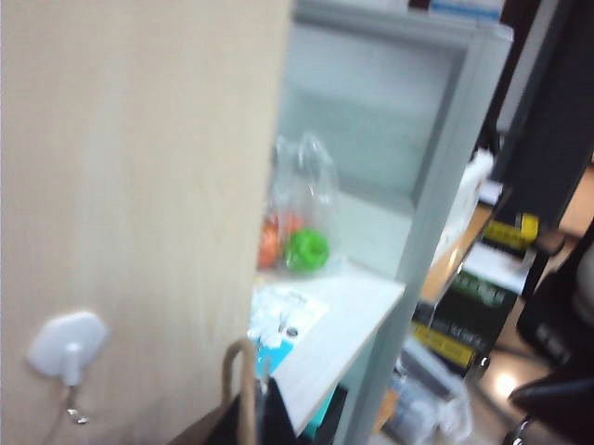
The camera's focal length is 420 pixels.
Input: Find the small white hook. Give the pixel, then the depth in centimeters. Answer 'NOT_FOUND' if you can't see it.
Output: column 66, row 351, 18.2cm
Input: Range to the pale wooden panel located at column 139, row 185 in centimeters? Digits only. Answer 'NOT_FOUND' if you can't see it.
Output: 18.7
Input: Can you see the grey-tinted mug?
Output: no
